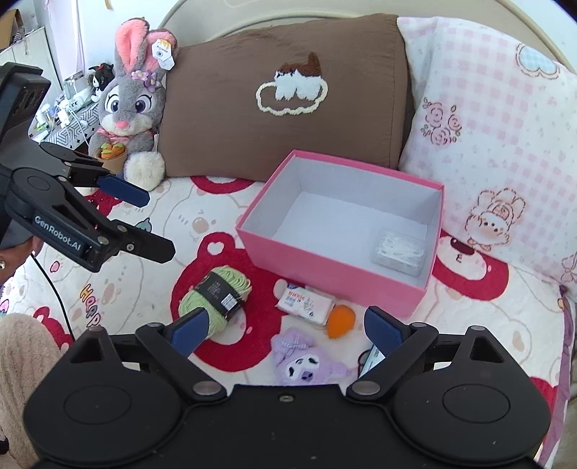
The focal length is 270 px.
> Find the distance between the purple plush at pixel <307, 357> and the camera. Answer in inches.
approximately 13.4 in
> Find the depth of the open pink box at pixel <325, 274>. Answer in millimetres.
approximately 374 mm
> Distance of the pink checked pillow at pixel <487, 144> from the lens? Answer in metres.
approximately 0.299 m
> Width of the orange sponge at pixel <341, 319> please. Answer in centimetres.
approximately 4.0 cm
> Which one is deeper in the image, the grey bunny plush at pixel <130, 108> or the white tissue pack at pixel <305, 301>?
the grey bunny plush
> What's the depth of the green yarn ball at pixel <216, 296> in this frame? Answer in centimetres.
approximately 38.4 cm
